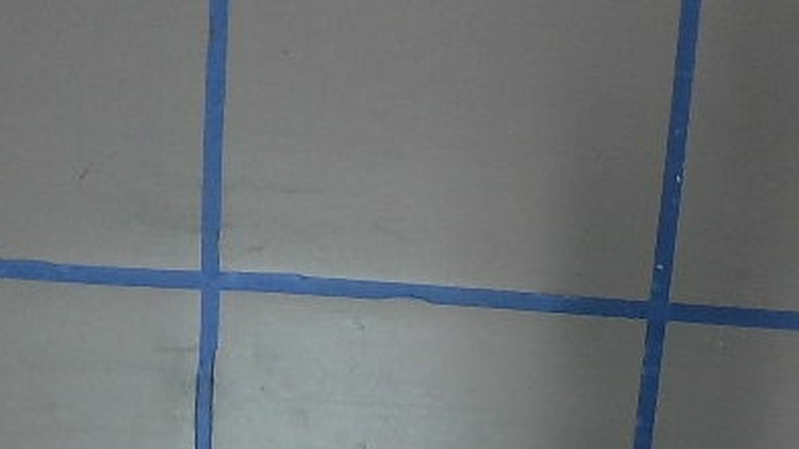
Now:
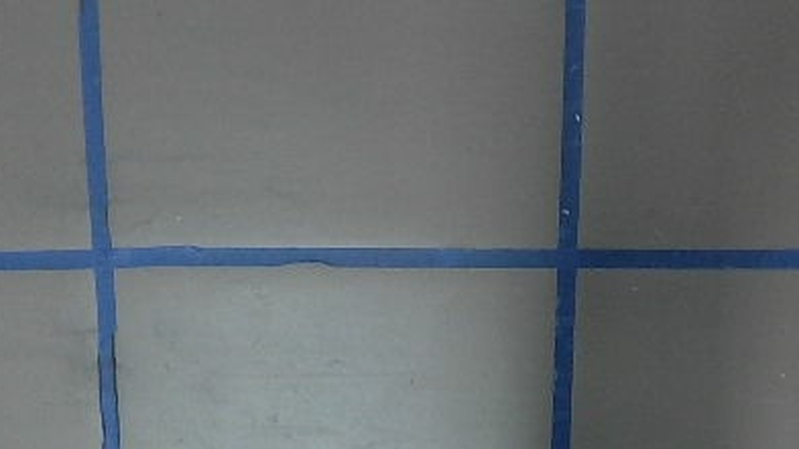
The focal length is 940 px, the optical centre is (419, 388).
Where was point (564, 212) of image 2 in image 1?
[658, 267]
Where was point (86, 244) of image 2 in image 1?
[195, 266]
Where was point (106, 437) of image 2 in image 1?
out of view
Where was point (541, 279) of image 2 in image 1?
[631, 329]
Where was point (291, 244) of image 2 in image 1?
[394, 280]
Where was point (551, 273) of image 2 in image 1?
[642, 323]
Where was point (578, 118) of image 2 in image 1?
[678, 179]
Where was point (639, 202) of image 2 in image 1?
[730, 262]
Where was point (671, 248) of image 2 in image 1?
[758, 308]
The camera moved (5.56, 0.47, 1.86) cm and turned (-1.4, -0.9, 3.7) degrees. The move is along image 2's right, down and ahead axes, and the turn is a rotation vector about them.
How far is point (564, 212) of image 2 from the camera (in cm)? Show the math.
In image 1: (658, 267)
Lens distortion: small
With the camera's turn undone = (658, 267) rotated by (1.4, 0.9, -3.7) degrees = (666, 227)
Shift in x = 666 - 564 = 102 px
Pixels from centre = 666 - 419 = 247 px
Depth = (focal length * move right - pixels from centre * move ahead) / shift = (940 * 5.56 - 247 * 1.86) / 102 = (5226.4 - 459.42) / 102 = 4766.98 / 102 = 46.7 cm
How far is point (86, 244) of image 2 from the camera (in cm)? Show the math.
In image 1: (195, 266)
Lens distortion: small
With the camera's turn undone = (195, 266) rotated by (1.4, 0.9, -3.7) degrees = (202, 257)
Shift in x = 202 - 86 = 116 px
Pixels from centre = 202 - 419 = -217 px
Depth = (focal length * move right - pixels from centre * move ahead) / shift = (940 * 5.56 - (-217) * 1.86) / 116 = (5226.4 - (-403.62)) / 116 = 5630.02 / 116 = 48.5 cm
